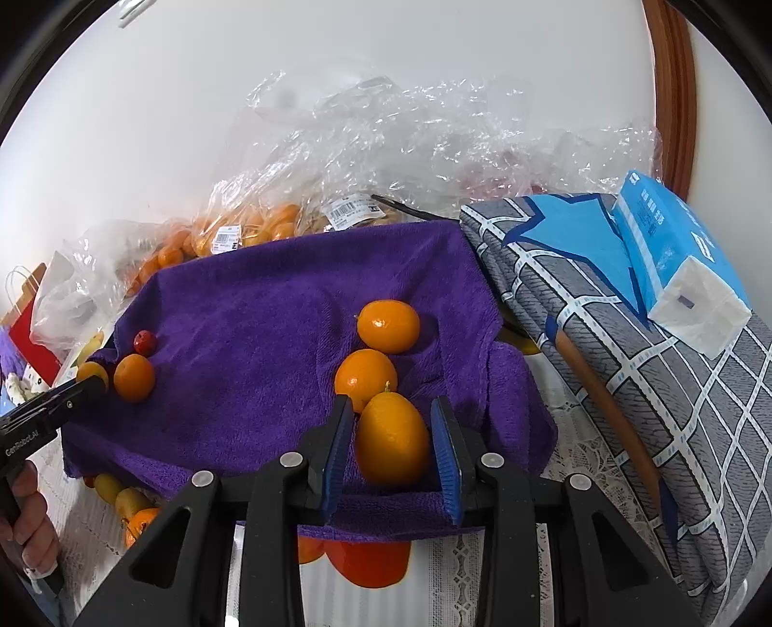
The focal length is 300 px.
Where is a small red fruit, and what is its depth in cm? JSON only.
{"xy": [143, 340], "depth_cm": 20.0}
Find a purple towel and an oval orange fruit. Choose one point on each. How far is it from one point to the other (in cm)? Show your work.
Purple towel: pixel (255, 329), depth ≈ 21.2 cm
Oval orange fruit: pixel (365, 373), depth ≈ 13.9 cm
Offset in the image plane ≈ 9.5 cm
Depth offset = 21.2 - 13.9 = 7.3 cm
Distance = √(offset in the image plane² + depth offset²) = √(9.5² + 7.3²) = 12.0 cm
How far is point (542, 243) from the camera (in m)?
0.171
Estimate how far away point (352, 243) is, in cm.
23.5
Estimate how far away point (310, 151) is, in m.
0.304
